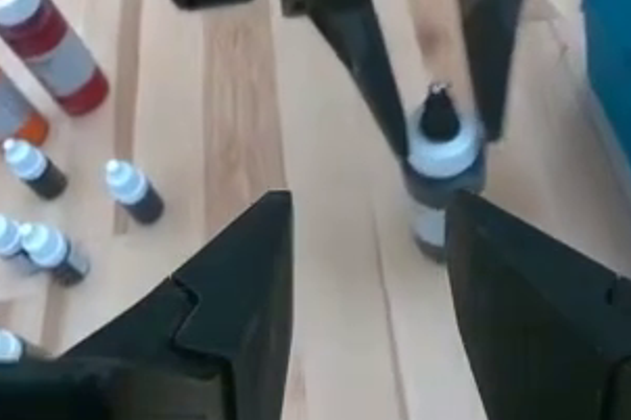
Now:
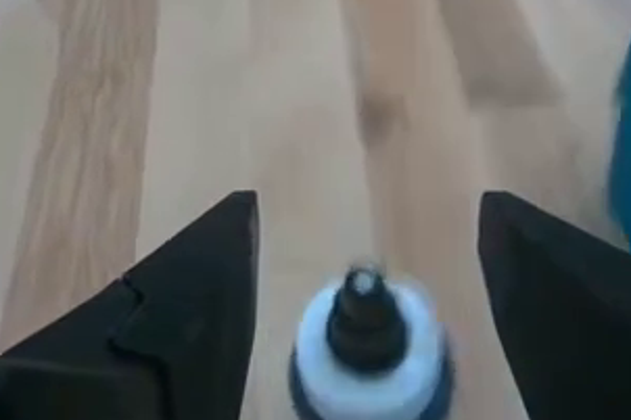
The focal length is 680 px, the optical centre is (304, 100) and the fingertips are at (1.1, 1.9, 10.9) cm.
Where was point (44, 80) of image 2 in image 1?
[196, 39]
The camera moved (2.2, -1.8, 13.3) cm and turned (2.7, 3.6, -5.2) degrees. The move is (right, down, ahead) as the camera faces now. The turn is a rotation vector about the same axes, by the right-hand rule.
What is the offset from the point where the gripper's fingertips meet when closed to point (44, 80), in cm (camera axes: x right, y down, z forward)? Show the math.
In image 1: (196, 39)
Lens distortion: small
Corrected for the turn = (196, 39) rotated by (-2.7, -3.6, 5.2) degrees = (157, 59)
Parallax in x = 157 - 44 = 113 px
Pixels from centre = 157 - 304 = -147 px
Depth = (focal length * move right - pixels from centre * move ahead) / parallax = (680 * 2.2 - (-147) * 13.3) / 113 = (1496 - (-1955.1)) / 113 = 3451.1 / 113 = 30.5 cm
Right of the camera = (x - centre x) * depth / focal length = (44 - 304) * 30.5 / 680 = -11.7 cm
Down from the camera = (y - centre y) * depth / focal length = (80 - 100) * 30.5 / 680 = -0.9 cm
From the fingertips = (right, down, depth) - fingertips = (-11.7, -0.9, 30.5) - (1.1, 1.9, 10.9) = (-12.8, -2.8, 19.6) cm
Is that point where the fingertips would close? no
